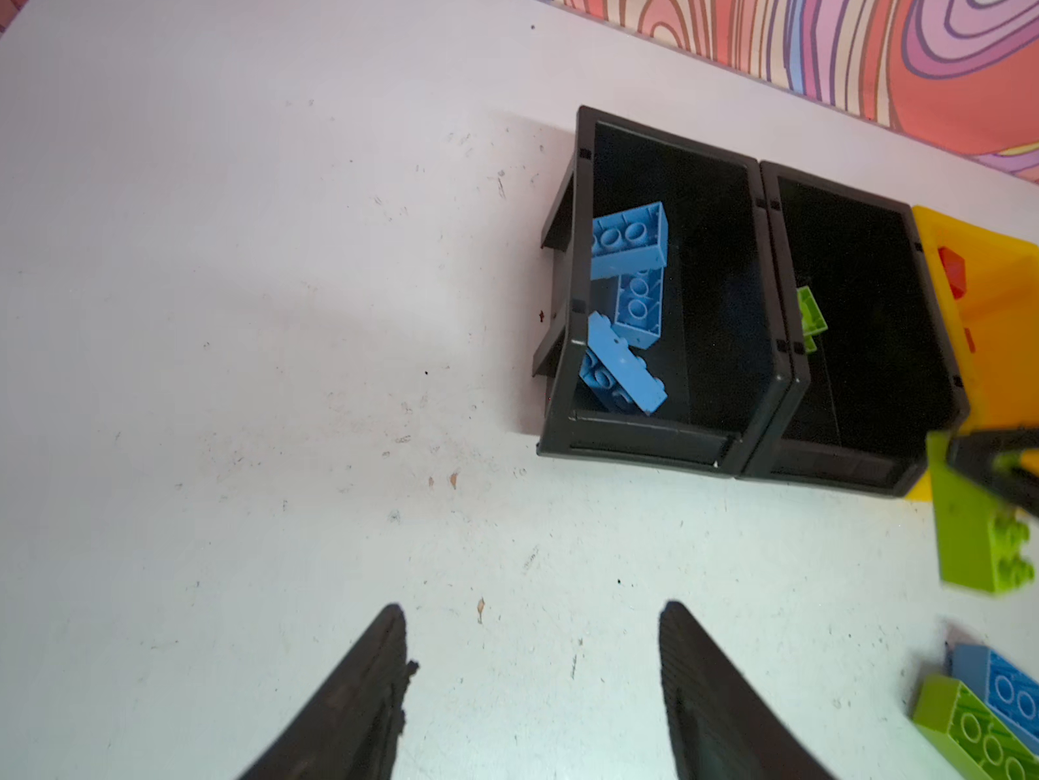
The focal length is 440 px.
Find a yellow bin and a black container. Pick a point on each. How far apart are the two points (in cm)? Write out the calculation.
Yellow bin: at (1024, 373), depth ≈ 31.8 cm
Black container: at (719, 361), depth ≈ 27.1 cm
Offset in the image plane ≈ 24.1 cm
Depth offset = 31.8 − 27.1 = 4.7 cm
Total distance = √(offset in the image plane² + depth offset²) = √(24.1² + 4.7²) = 24.6 cm
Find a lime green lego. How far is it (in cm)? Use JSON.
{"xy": [955, 718], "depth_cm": 25.4}
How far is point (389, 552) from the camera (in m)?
0.226
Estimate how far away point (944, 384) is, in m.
0.258
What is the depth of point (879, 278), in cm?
30.7
